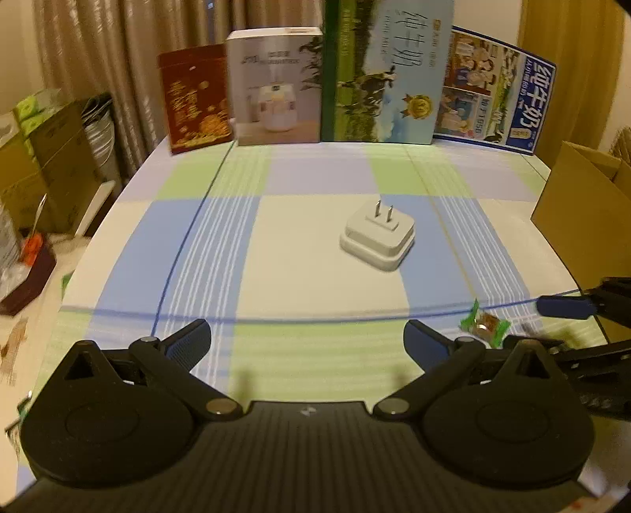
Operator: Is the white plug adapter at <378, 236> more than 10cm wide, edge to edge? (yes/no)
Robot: No.
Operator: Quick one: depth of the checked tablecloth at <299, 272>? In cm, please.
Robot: ~26.7cm.
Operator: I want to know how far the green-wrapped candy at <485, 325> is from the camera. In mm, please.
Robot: ~211mm.
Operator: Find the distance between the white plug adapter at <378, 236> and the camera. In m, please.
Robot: ~0.260m.
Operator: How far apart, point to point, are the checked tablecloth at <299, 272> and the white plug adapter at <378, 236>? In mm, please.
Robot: ~78mm.
